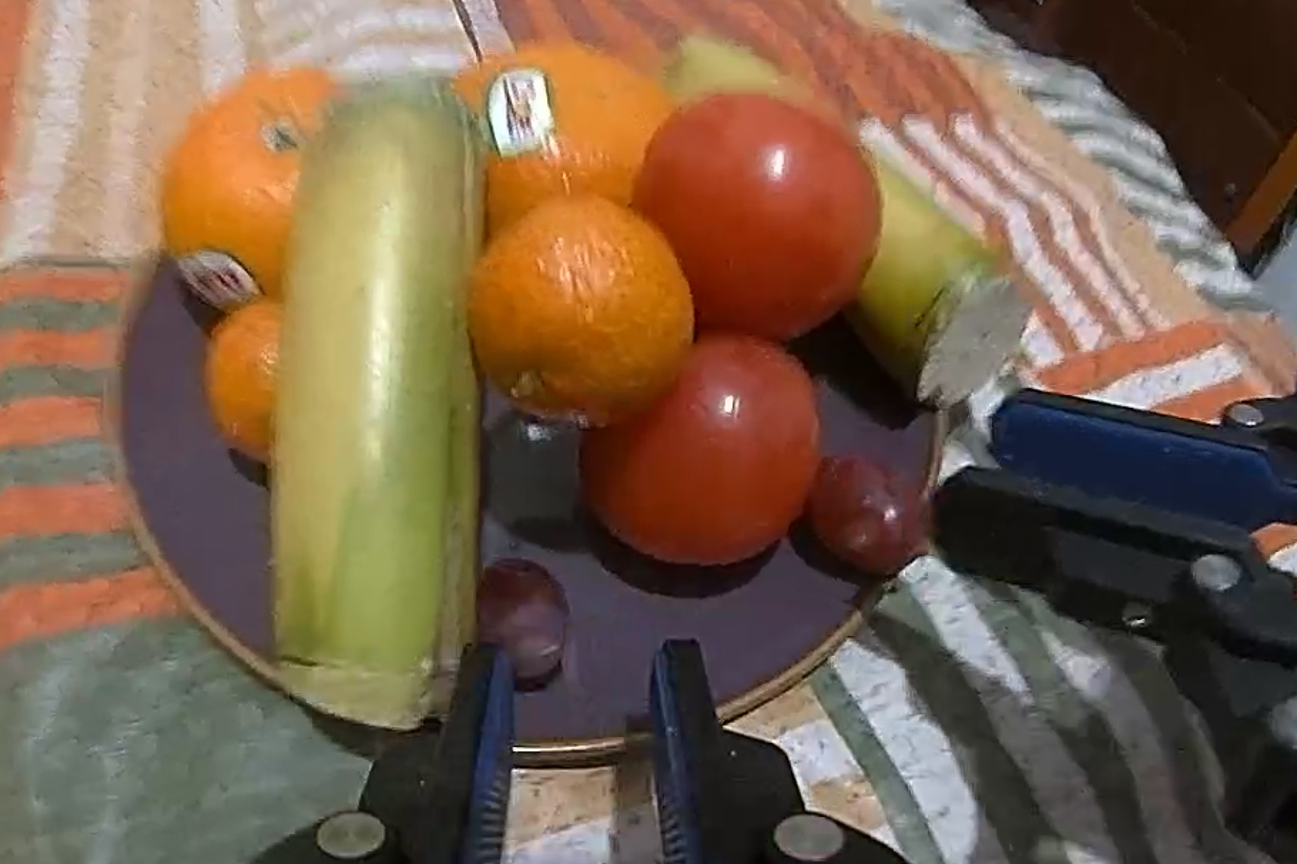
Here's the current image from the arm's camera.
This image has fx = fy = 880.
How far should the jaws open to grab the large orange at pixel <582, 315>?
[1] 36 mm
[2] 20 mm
1
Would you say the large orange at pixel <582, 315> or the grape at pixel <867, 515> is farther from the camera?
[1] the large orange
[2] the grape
2
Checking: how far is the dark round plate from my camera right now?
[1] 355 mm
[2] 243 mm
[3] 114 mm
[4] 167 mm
4
